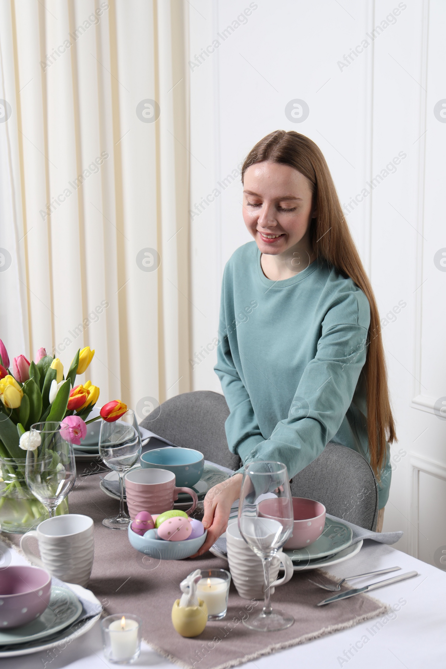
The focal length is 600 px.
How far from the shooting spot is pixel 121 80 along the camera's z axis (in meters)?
2.80

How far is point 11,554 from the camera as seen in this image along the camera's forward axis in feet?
3.14

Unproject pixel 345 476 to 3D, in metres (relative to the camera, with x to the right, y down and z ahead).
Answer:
(0.27, 0.31, 1.30)

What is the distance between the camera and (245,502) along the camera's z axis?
30.1 inches

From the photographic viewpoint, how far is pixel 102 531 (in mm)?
1050

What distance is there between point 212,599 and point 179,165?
2617 mm

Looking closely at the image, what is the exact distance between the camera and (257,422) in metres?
1.59

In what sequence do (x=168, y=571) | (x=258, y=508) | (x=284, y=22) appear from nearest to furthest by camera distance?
(x=258, y=508), (x=168, y=571), (x=284, y=22)

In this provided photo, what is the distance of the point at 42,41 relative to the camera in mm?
2562

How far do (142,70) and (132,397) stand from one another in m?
1.58

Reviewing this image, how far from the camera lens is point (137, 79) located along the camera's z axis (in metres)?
2.83

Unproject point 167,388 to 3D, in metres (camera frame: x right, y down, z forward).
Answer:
(-0.29, 0.29, 3.14)

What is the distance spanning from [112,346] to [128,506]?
1.92 meters

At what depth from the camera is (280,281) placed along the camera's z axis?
1.53 meters

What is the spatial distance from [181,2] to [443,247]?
2.02 meters

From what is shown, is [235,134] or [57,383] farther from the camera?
[235,134]

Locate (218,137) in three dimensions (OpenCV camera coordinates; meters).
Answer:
(-0.02, -0.96, 2.90)

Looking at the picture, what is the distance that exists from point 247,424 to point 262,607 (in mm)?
788

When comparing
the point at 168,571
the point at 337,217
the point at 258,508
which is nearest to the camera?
the point at 258,508

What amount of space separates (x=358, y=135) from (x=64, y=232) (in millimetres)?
1347

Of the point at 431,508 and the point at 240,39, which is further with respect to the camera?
the point at 240,39

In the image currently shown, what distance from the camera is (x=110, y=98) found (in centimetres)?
274

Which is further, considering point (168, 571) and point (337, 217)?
point (337, 217)
